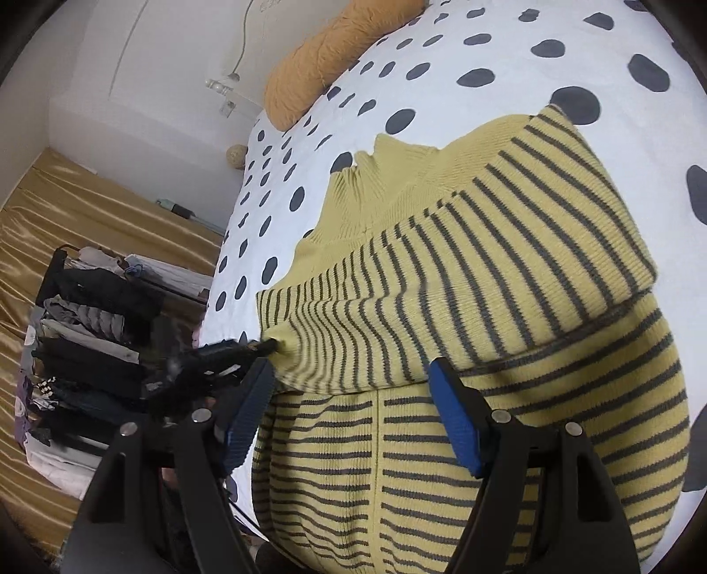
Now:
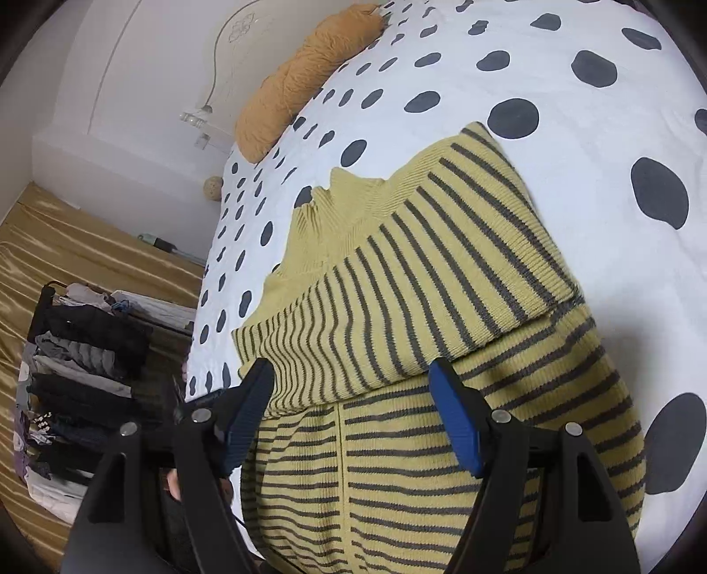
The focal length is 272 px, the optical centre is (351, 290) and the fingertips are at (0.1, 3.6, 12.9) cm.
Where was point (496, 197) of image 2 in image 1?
[582, 183]
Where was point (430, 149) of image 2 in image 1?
[494, 124]
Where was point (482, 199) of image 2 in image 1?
[567, 184]
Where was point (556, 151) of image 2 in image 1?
[618, 145]
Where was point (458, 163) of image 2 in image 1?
[534, 145]
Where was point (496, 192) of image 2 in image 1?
[581, 178]
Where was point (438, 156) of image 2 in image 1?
[508, 134]
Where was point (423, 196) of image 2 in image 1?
[494, 174]
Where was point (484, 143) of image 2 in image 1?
[562, 129]
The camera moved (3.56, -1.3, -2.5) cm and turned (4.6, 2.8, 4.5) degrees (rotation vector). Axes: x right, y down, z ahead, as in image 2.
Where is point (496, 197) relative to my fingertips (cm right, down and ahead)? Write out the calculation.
Same point in image 1: (582, 183)
Lens distortion: too large to triangulate
Estimated depth ~ 18.5 cm
Right of the camera ~ 11.5 cm
Down from the camera ~ -7.4 cm
From the fingertips = (right, down, depth) - fingertips = (11.5, -7.4, 18.5) - (0.1, 3.6, 12.9) = (11.4, -11.0, 5.6) cm
If I closed now, would that point be between the fingertips? no
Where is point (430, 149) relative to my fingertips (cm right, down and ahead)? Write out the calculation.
Same point in image 1: (494, 124)
Lens distortion: too large to triangulate
Estimated depth ~ 23.6 cm
Right of the camera ~ 7.9 cm
Down from the camera ~ -14.0 cm
From the fingertips = (right, down, depth) - fingertips = (7.9, -14.0, 23.6) - (0.1, 3.6, 12.9) = (7.8, -17.6, 10.7) cm
If I closed now, would that point be between the fingertips? no
